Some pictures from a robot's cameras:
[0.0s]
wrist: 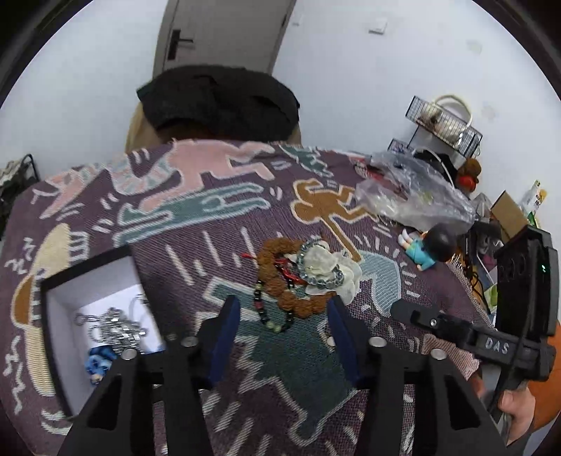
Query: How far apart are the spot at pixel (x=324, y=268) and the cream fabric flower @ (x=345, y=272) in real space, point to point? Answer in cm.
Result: 4.6
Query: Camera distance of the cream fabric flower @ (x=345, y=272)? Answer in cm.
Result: 25.4
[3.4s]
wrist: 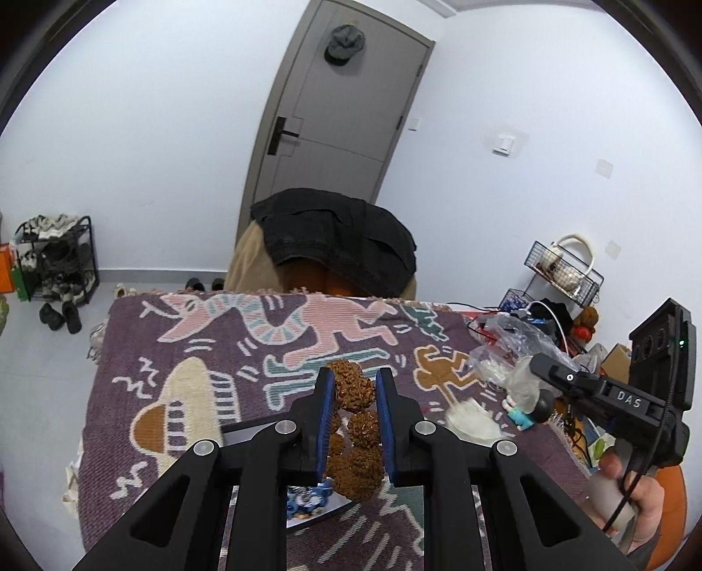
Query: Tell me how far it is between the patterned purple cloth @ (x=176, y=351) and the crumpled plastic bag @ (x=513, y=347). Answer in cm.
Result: 64.0
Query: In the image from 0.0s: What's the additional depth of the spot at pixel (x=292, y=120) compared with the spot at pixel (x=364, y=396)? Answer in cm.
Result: 39.8
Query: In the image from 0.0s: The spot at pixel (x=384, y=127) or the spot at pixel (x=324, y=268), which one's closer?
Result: spot at pixel (x=324, y=268)
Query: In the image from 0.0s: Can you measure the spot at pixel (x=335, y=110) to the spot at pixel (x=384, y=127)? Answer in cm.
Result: 32.4
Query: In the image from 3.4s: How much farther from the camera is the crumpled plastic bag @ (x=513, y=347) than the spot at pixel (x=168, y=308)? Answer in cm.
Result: 15.0
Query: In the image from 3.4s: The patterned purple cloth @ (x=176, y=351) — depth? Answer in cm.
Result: 32.4
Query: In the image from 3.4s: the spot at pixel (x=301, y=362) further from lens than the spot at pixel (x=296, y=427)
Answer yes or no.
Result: yes
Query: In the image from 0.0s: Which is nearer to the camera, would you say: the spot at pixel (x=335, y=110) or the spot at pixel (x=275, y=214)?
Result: spot at pixel (x=275, y=214)
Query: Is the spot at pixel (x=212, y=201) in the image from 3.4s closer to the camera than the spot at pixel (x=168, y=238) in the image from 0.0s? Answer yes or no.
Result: no
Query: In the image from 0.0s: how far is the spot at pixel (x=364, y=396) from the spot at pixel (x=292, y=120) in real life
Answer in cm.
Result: 65.0
